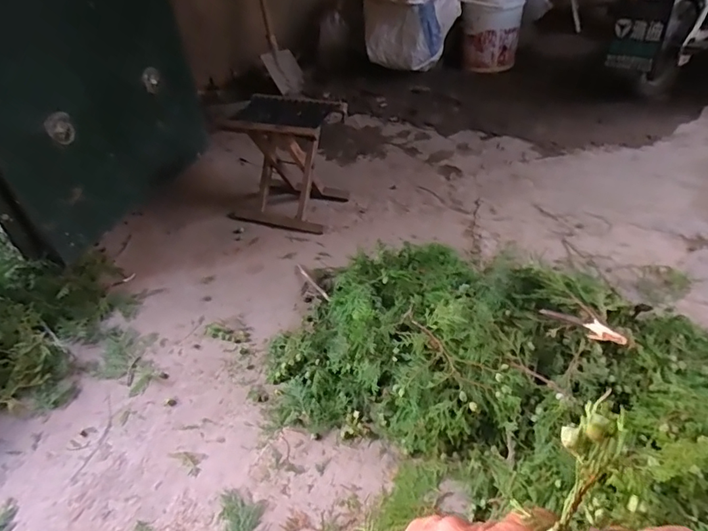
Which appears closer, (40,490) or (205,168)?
(40,490)

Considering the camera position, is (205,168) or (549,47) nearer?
(205,168)

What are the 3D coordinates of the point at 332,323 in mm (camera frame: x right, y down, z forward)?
(-50, 130, 1050)

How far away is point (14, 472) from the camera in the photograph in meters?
0.89

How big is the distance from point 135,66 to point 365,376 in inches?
40.73

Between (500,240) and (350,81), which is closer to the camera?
(500,240)

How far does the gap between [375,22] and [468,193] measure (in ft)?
3.41

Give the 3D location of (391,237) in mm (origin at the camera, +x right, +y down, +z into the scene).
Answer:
(109, -82, 1377)

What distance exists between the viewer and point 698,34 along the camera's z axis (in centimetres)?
173.5

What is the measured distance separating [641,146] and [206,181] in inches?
59.36

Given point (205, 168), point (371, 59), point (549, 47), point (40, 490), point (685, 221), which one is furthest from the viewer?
point (549, 47)

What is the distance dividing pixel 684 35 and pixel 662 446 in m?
1.67

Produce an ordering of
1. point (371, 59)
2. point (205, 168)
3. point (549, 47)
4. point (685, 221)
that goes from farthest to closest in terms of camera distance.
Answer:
point (549, 47) → point (371, 59) → point (205, 168) → point (685, 221)

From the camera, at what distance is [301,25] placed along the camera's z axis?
223.5 centimetres

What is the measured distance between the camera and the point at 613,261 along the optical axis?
1.21m

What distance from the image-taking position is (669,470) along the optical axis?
65.9 centimetres

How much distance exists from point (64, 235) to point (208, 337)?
1.653 feet

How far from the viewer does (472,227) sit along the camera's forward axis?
4.528 ft

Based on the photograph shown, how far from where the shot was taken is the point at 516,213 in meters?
1.41

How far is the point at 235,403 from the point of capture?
976 mm

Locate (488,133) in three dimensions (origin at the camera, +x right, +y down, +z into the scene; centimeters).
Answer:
(51.3, -50.6, 180.9)

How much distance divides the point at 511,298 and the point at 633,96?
1.47 meters

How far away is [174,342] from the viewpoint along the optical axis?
1.13m
